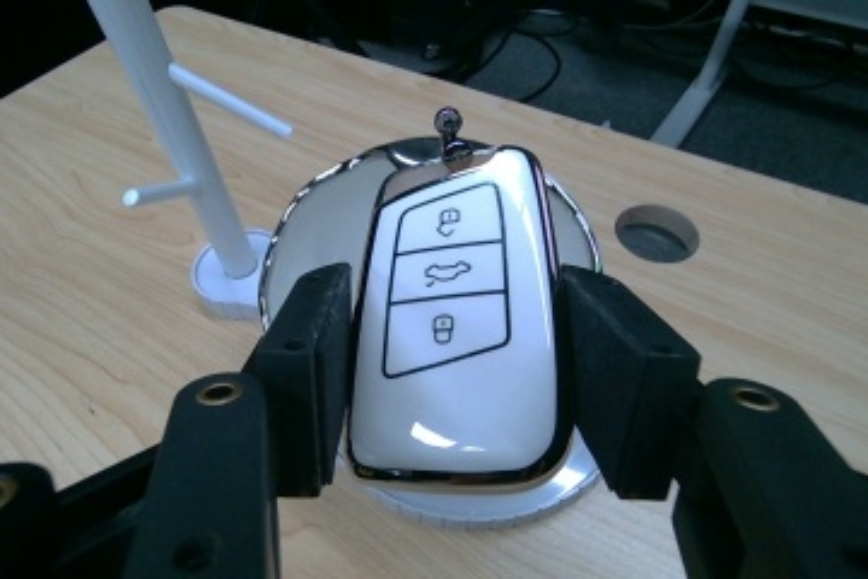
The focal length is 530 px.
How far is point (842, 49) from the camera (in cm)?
159.7
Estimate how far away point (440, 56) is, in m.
1.60
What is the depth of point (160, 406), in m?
0.28
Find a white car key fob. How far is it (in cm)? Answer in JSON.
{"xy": [456, 418], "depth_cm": 8.7}
